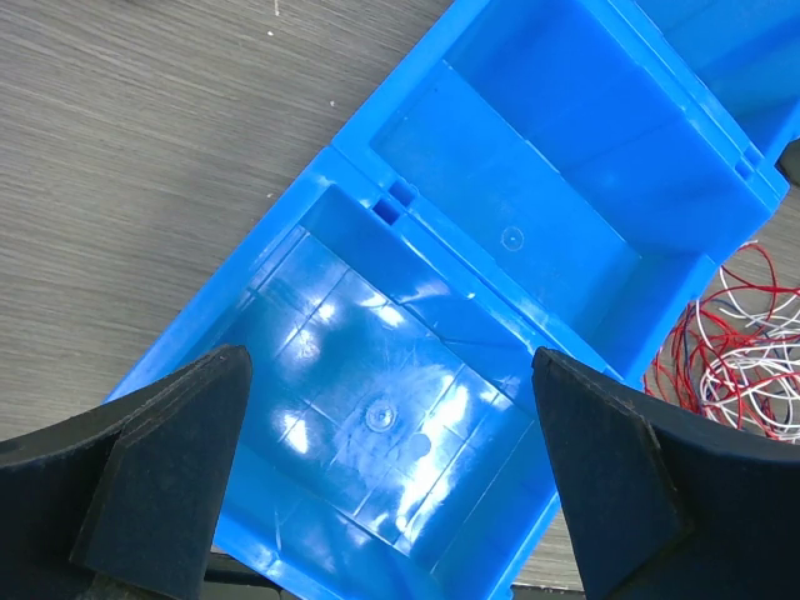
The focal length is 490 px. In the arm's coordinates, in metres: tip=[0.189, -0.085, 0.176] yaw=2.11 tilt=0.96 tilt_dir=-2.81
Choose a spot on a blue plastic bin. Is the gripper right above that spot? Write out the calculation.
Blue plastic bin: pixel (543, 184)
Going straight down, the gripper lands at: (319, 345)
Error right in the image: about 0.157 m
Error up in the image: about 0.113 m
Image right, in the arm's axes = (cos(yaw), sin(yaw)) = (cos(2.11), sin(2.11)) = (-0.513, 0.858)
Image up, in the arm's axes = (-sin(yaw), cos(yaw)) = (-0.858, -0.513)
Move = error right * image right + error up * image up = 0.157 * (-0.513, 0.858) + 0.113 * (-0.858, -0.513) = (-0.177, 0.077) m
New position = tip + move = (0.189, -0.085) + (-0.177, 0.077) = (0.012, -0.008) m
Distance to move = sqrt((-0.177)^2 + 0.077^2) = 0.193 m
Lined up (within 0.02 m)? 0.193 >= 0.02, so no
